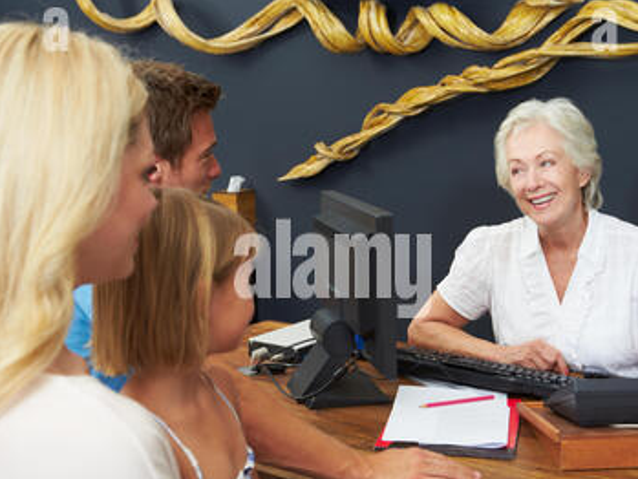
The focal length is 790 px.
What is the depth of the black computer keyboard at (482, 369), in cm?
172.0
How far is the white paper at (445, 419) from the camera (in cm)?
151.6
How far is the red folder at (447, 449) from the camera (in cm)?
138.1
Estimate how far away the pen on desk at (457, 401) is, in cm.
160.8
